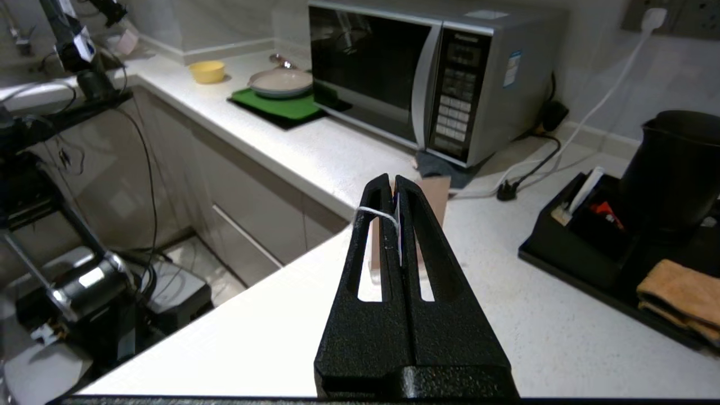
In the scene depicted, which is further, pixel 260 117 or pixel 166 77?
pixel 166 77

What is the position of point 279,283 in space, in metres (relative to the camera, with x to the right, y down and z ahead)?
(-0.116, 0.106, 0.523)

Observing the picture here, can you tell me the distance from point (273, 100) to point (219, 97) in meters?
0.204

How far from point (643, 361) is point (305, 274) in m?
0.438

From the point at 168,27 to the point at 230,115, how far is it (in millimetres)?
645

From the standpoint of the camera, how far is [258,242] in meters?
1.192

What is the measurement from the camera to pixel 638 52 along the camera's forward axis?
29.06 inches

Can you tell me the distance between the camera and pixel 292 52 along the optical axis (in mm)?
1523

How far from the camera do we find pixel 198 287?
1279 millimetres

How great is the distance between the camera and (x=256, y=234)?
3.779 ft

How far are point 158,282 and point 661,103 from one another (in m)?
1.508

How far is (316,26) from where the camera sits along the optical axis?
0.845m

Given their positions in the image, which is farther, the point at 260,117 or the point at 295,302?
the point at 260,117

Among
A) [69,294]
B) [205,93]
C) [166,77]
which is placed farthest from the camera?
[166,77]

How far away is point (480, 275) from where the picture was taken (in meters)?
0.541

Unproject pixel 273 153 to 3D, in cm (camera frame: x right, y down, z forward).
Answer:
(-20.0, -12.7, 83.7)

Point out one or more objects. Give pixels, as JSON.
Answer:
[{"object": "white string", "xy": [374, 211]}]

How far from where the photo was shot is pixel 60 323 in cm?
115.5
